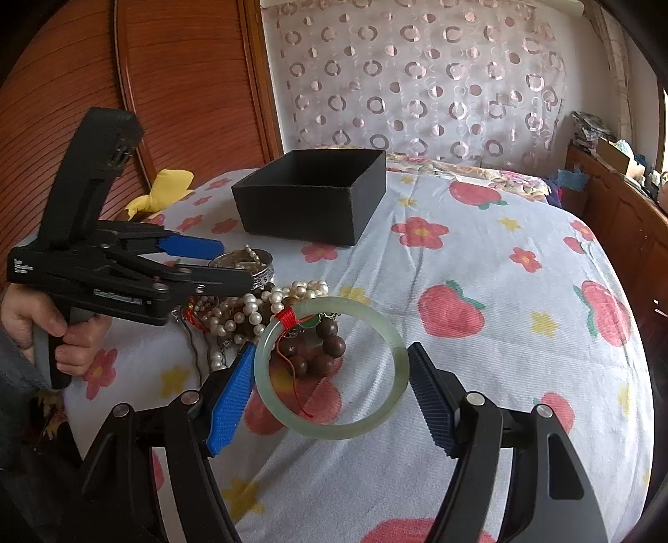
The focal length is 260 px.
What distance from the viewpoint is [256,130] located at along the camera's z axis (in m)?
1.140

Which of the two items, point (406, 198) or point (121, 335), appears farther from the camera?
point (406, 198)

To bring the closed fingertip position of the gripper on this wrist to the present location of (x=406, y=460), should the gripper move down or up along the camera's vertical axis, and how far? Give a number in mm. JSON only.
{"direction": "down", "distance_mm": 50}

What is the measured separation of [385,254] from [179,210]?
1.171 ft

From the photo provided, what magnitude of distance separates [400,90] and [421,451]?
210.6 cm

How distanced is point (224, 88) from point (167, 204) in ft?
2.266

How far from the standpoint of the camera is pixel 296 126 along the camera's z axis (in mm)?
1988

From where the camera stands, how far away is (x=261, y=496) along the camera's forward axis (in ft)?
0.293

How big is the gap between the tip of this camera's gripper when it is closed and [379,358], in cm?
3.1

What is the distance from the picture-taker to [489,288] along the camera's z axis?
171mm

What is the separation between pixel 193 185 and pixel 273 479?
1078mm

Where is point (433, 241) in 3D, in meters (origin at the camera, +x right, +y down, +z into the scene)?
(0.093, -0.037, 0.222)

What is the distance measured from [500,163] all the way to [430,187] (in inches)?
73.99

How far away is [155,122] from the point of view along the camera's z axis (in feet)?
2.031

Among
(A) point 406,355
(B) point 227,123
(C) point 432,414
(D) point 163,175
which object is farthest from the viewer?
(B) point 227,123

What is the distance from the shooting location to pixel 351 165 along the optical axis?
0.287 meters

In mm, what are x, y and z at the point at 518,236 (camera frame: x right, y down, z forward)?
(195, -47, 216)

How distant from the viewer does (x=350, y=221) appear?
20.6 centimetres

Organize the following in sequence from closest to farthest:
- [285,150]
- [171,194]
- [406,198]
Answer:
[406,198], [171,194], [285,150]

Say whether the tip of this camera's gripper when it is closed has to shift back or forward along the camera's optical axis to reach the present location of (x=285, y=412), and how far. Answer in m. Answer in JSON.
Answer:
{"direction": "back", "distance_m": 0.035}

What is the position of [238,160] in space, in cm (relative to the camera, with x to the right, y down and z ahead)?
(-45.9, -58.7, 109.0)

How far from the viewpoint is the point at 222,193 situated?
0.388 meters

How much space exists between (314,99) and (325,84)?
0.174 meters

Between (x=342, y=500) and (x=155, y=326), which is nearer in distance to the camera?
(x=342, y=500)

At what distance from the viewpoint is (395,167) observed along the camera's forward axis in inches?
44.45

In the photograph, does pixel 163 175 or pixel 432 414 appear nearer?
pixel 432 414

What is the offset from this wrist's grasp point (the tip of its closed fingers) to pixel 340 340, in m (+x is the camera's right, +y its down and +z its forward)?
(0.003, -0.003, 0.015)
